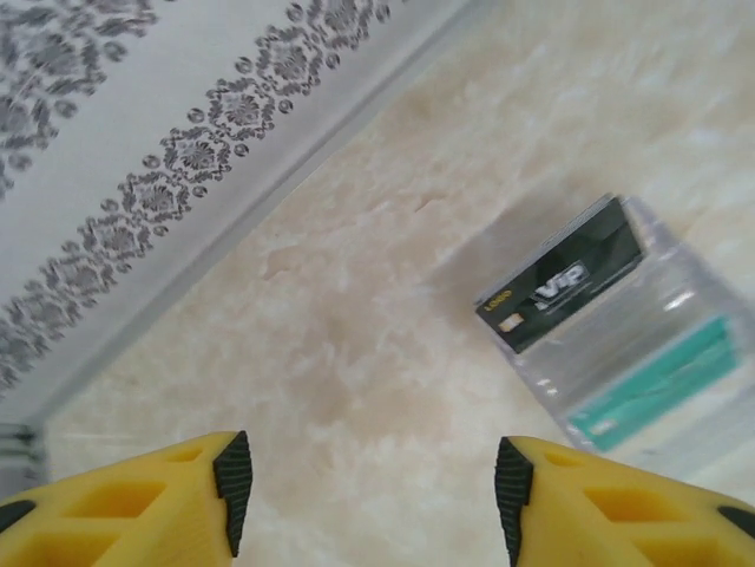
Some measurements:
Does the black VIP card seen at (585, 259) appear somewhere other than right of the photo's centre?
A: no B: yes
A

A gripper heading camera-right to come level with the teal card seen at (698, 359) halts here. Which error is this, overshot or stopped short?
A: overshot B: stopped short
B

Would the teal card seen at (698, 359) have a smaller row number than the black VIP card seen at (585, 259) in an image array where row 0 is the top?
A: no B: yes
A

